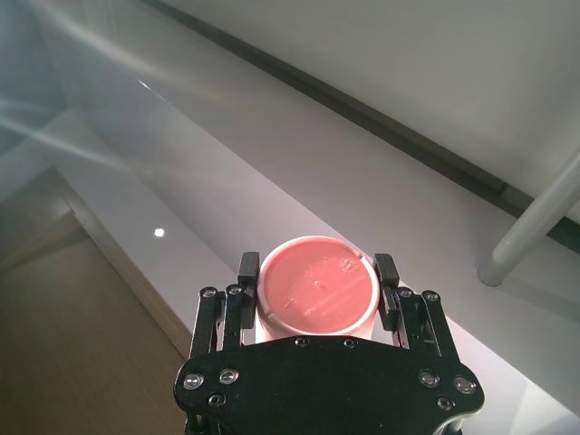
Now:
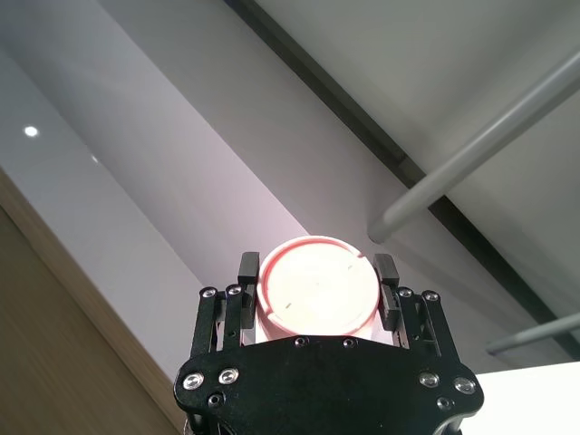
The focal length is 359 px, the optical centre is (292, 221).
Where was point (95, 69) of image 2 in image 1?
[196, 172]
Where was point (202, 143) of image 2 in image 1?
[290, 216]
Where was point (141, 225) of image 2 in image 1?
hidden
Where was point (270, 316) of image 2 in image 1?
moved
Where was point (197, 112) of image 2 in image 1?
[281, 189]
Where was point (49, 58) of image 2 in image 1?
[163, 172]
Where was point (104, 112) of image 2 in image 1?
[207, 206]
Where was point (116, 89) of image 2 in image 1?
[214, 184]
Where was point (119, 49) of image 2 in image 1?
[211, 151]
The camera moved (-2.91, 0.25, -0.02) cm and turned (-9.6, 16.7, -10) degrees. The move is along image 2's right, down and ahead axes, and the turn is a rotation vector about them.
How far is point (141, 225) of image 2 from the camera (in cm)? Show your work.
Same point in image 1: hidden, so can't triangulate
Depth by eye ~ 112.3 cm
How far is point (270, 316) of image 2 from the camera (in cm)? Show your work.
Same point in image 1: it moved, so can't triangulate
Depth by eye ~ 14.4 cm
